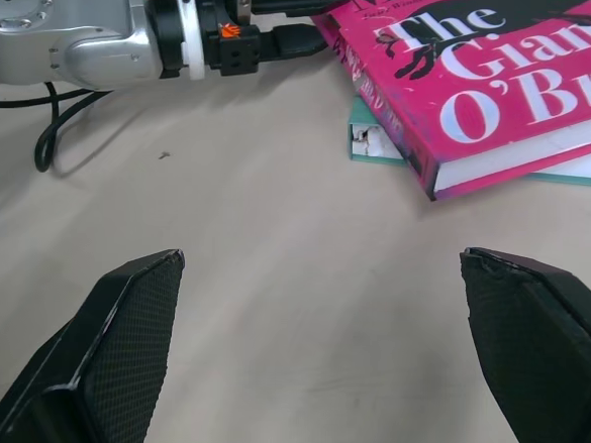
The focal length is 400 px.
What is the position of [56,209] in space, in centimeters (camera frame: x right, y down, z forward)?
(-17.3, -0.9, 28.1)

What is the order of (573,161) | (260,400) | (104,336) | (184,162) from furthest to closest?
(184,162) → (573,161) → (260,400) → (104,336)

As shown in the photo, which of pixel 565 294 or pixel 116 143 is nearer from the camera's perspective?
pixel 565 294

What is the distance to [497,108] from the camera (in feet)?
0.71

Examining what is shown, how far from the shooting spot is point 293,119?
0.30m

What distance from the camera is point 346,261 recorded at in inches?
9.02

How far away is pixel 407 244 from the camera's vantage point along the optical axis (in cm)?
23.0

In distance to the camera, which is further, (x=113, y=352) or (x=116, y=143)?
(x=116, y=143)

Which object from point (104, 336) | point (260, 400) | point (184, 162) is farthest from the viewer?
point (184, 162)

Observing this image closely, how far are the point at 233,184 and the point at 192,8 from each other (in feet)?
0.39

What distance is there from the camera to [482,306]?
9.0cm

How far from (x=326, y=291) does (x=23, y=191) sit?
246mm

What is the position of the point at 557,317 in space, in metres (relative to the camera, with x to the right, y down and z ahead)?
(0.043, 0.016, 0.066)

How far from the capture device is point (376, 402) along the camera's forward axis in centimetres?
18.4

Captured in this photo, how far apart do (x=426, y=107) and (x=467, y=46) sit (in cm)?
5.9

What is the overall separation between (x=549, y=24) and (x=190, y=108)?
25.9cm

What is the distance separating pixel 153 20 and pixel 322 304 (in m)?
0.21

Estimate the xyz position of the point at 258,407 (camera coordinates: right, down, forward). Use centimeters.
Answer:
(-1.8, 9.0, 19.1)

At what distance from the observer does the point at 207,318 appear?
219 mm

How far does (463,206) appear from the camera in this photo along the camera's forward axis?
0.786 ft

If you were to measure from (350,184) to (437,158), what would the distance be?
0.224 ft

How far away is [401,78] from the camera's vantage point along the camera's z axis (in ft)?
0.79
